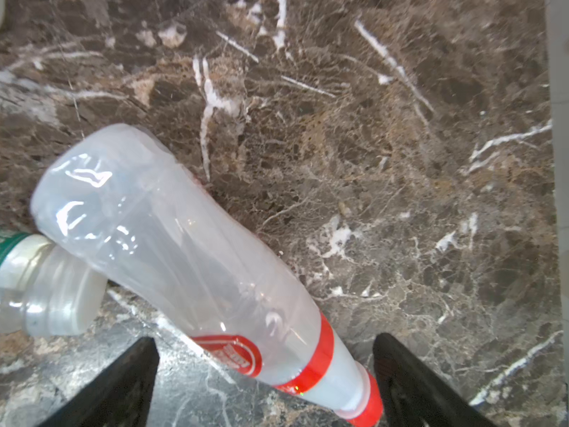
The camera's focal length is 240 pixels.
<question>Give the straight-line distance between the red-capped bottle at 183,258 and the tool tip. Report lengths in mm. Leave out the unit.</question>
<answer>47</answer>
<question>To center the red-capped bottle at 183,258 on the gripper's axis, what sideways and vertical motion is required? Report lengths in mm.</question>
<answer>left 33, up 26</answer>
